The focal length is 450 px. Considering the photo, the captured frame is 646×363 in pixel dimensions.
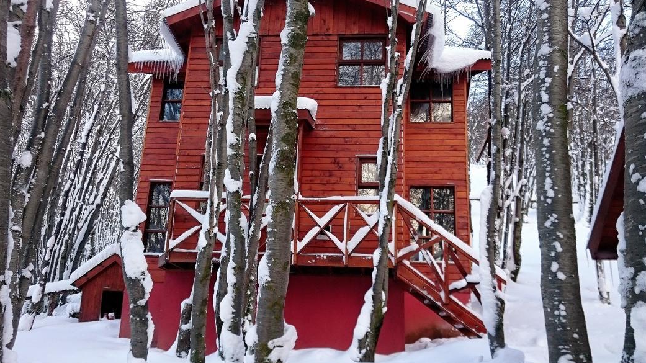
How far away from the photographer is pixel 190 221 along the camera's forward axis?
9.68 meters

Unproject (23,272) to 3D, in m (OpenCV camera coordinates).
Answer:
(-3.18, 0.97, 4.75)

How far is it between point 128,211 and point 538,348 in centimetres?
786

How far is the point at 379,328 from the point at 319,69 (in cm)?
646

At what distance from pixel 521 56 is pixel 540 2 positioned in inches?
338

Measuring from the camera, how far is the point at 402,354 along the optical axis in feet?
25.4

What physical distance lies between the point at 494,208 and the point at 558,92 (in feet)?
9.85

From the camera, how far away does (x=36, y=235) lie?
17.2 feet

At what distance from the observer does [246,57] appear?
4701 millimetres

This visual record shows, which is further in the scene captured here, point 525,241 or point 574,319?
point 525,241

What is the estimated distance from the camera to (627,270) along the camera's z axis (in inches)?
85.7

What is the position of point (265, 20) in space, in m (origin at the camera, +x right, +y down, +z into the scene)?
(-1.43, -3.98, 11.27)

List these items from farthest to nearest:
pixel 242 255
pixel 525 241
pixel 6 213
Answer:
pixel 525 241 → pixel 242 255 → pixel 6 213

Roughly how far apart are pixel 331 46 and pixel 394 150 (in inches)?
188

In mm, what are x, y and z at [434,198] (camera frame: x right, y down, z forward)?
(2788, 438, 11190)

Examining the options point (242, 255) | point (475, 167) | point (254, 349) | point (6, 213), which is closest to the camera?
point (6, 213)

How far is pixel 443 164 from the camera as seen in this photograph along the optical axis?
437 inches

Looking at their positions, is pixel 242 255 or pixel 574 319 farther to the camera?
pixel 242 255

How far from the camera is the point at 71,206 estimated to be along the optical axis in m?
16.4

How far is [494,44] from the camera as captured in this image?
25.2 feet

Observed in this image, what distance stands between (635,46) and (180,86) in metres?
12.0

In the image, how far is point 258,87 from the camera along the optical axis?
1083 centimetres

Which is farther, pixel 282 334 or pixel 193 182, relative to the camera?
pixel 193 182
